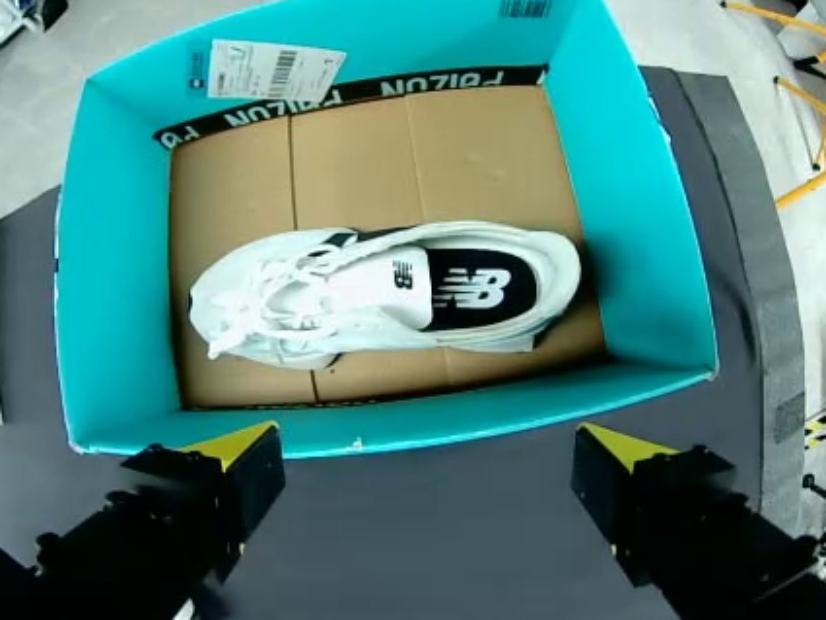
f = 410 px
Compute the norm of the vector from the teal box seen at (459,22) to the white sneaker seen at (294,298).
23.7cm
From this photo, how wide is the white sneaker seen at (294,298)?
7.3cm
